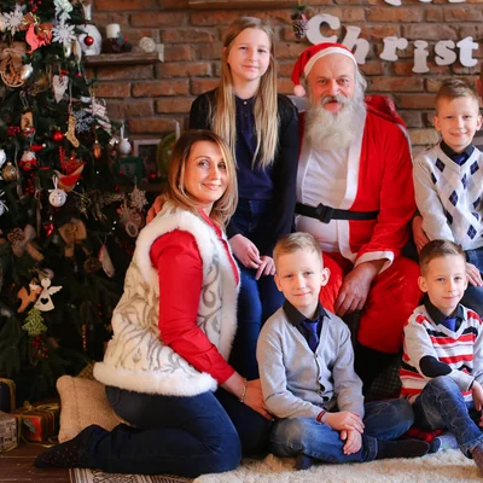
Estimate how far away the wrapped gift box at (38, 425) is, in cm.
325.6
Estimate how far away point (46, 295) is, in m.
3.549
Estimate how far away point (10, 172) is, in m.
3.545
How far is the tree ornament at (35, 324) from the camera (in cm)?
354.1
